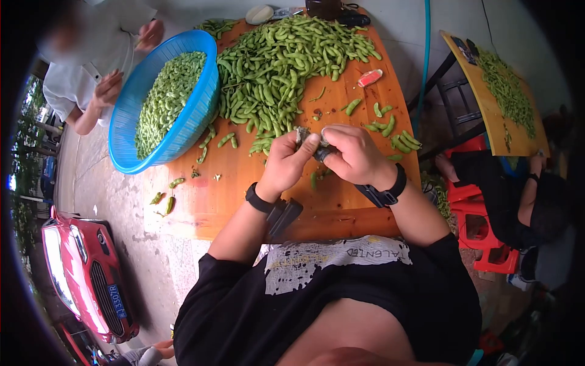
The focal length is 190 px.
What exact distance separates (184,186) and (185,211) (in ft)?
0.21

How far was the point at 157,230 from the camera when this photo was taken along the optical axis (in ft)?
1.42

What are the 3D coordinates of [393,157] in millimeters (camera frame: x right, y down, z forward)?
(210, -51, 372)

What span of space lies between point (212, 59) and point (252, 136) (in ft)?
0.67

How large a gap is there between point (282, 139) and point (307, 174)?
135 millimetres

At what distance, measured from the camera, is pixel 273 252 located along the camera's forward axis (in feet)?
0.97

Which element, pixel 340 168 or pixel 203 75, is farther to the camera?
pixel 203 75

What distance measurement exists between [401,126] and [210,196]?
489 millimetres

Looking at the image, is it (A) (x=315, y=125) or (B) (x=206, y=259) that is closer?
(B) (x=206, y=259)

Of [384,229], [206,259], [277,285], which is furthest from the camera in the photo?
[384,229]

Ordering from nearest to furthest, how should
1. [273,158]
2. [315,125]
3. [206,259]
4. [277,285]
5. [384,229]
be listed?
1. [277,285]
2. [273,158]
3. [206,259]
4. [384,229]
5. [315,125]

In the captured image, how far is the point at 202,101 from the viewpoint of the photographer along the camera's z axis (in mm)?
338

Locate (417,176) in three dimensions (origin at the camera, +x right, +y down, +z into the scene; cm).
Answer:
(27.4, -1.0, 36.4)

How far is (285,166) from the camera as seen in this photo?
269 millimetres

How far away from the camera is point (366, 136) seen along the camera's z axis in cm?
26.2

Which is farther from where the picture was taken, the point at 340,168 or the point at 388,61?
the point at 388,61

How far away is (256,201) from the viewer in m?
0.30

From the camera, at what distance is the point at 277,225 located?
0.31m

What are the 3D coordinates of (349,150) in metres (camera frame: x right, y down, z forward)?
(0.072, -0.043, 0.251)

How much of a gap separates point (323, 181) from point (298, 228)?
110mm

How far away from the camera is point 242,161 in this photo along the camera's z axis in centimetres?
42.2

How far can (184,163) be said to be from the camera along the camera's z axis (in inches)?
17.55

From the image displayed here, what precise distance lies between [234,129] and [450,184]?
1.30 meters
